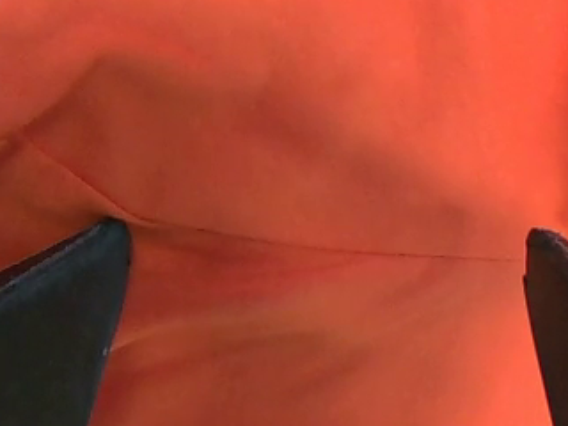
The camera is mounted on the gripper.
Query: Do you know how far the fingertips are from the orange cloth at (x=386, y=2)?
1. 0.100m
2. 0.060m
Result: 2. 0.060m
